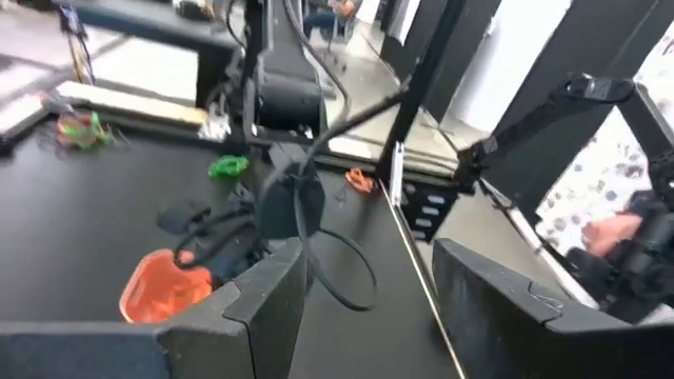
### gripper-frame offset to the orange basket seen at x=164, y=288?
left 23.1 cm; down 20.3 cm; forward 26.1 cm

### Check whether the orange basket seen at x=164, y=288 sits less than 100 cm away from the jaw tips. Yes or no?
yes

